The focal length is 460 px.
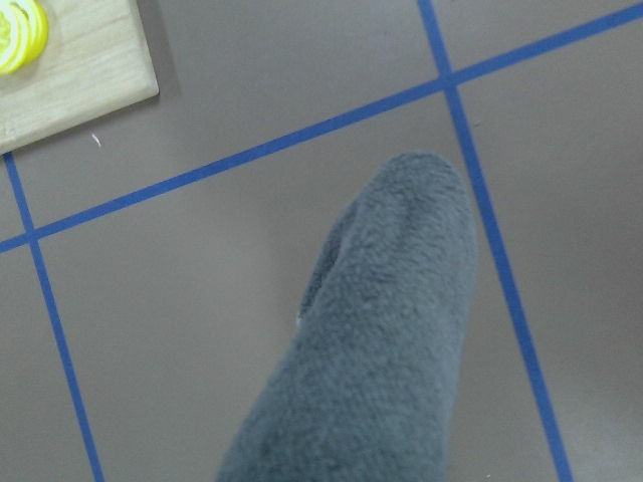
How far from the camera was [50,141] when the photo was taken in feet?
1.40

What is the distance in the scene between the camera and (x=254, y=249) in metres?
0.39

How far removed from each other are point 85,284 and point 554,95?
421 mm

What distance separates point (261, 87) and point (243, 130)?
37 mm

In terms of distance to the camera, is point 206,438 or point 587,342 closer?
point 587,342

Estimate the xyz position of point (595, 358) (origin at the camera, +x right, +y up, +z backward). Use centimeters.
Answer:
(20.0, -8.8, -34.0)

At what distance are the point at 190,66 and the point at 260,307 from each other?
21.3 centimetres

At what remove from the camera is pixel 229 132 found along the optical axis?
390 millimetres

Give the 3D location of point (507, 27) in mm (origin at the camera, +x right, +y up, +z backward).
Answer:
(136, 156, -342)

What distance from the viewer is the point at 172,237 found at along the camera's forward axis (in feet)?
1.33

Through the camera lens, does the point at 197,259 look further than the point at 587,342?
Yes

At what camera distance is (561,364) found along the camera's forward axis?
1.132ft

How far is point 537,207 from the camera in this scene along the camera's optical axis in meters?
0.34

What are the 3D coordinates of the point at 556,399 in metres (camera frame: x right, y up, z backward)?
(0.174, -0.119, -0.347)

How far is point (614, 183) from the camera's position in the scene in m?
0.33

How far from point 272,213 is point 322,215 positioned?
4.2 centimetres

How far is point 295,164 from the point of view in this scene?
1.246ft

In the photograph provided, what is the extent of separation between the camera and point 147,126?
0.41 m

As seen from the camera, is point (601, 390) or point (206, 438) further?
point (206, 438)

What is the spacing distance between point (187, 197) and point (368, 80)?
0.590 feet

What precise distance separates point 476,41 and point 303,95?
137mm
